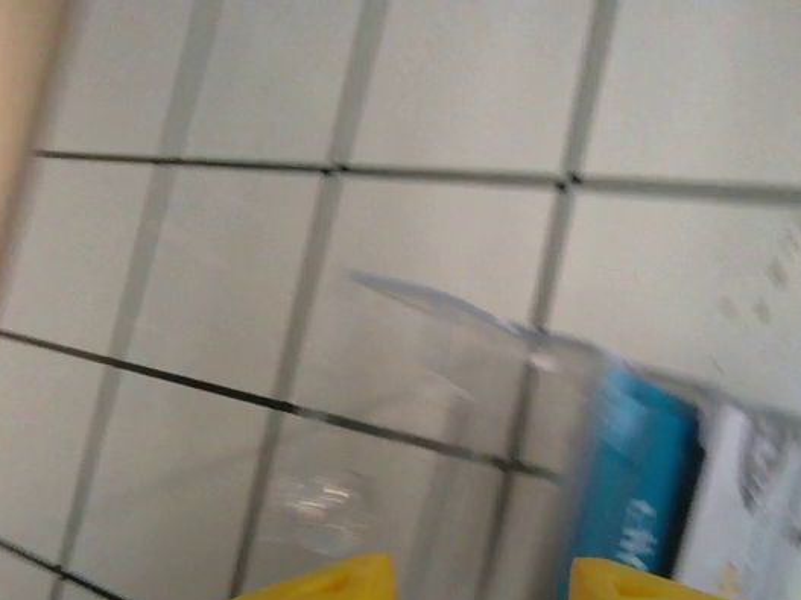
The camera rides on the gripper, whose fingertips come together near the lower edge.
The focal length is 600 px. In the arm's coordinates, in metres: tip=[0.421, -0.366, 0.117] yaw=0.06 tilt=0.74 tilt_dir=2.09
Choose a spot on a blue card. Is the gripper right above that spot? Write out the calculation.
Blue card: at (634, 503)
Spot straight below the gripper: (533, 564)
Offset right in the image ≈ 0.019 m
Offset up in the image ≈ 0.012 m
Image right, in the arm's axes = (cos(yaw), sin(yaw)) = (cos(0.06), sin(0.06)) = (0.998, 0.060)
Image up, in the arm's axes = (-sin(yaw), cos(yaw)) = (-0.060, 0.998)
Move = offset right · image right + offset up · image up = 0.019 · (0.998, 0.060) + 0.012 · (-0.060, 0.998) = (0.018, 0.013) m
New position = tip + move = (0.421, -0.366) + (0.018, 0.013) = (0.439, -0.353) m
Length of the move = √(0.018² + 0.013²) = 0.022 m
Lined up (within 0.02 m)? 0.022 ≥ 0.02, so no
